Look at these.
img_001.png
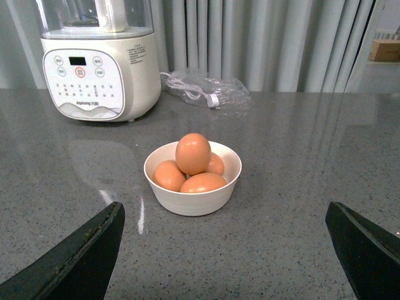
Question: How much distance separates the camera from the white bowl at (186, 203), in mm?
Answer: 270 millimeters

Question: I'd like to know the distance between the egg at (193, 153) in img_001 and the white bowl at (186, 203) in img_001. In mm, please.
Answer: 55 millimeters

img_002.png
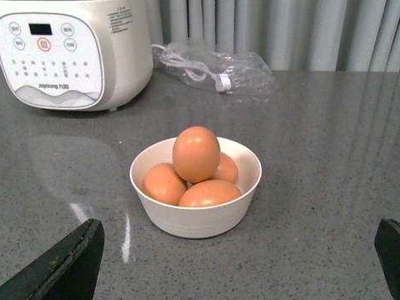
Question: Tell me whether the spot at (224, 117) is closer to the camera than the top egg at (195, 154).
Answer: no

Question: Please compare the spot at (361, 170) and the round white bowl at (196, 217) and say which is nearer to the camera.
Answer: the round white bowl at (196, 217)

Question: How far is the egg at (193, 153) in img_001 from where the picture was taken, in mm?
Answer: 282 millimeters

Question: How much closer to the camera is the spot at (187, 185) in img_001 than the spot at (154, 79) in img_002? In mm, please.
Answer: 401 millimeters

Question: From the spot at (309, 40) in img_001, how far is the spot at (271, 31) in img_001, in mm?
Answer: 110 millimeters

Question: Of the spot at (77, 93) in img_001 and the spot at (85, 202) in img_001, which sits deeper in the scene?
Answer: the spot at (77, 93) in img_001

